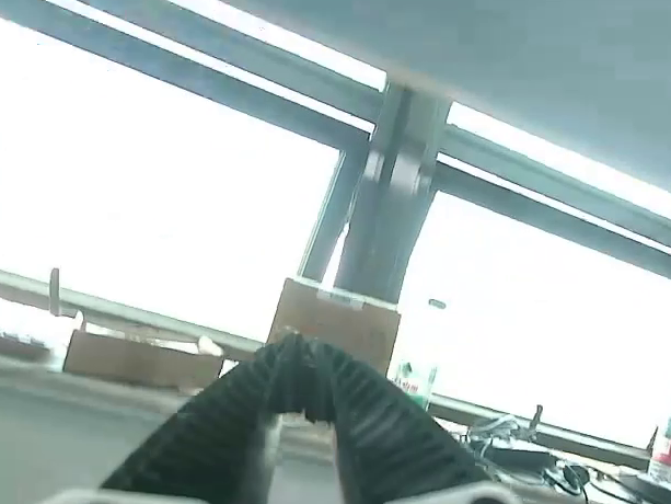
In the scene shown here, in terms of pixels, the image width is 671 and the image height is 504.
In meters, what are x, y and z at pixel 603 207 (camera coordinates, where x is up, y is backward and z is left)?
(0.087, -0.962, -0.528)

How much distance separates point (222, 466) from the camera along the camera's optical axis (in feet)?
0.280

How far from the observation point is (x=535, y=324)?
3.281 ft

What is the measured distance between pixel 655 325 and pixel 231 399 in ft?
3.874

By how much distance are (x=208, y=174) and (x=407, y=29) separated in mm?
424

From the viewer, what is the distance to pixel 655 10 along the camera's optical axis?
510mm

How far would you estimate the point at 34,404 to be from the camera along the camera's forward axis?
602mm

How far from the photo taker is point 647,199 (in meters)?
0.959

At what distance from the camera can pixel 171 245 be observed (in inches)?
33.85

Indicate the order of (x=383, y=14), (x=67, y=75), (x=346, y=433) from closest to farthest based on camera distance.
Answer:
(x=346, y=433) → (x=383, y=14) → (x=67, y=75)

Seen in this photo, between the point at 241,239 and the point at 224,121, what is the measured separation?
0.202 metres

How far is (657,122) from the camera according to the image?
0.633m

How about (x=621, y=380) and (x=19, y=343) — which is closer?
(x=19, y=343)

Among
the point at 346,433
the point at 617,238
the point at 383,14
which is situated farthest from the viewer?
the point at 617,238

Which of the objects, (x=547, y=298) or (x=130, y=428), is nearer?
(x=130, y=428)

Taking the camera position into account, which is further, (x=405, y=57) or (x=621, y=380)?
(x=621, y=380)

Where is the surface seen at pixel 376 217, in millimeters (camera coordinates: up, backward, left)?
(57, -819, -67)

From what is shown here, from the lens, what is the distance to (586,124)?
2.173 ft

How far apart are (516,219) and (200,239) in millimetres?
592

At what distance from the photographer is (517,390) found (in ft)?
3.291

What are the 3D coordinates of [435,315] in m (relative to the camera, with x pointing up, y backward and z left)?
(-0.100, -0.781, -0.159)

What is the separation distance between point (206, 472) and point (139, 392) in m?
0.599
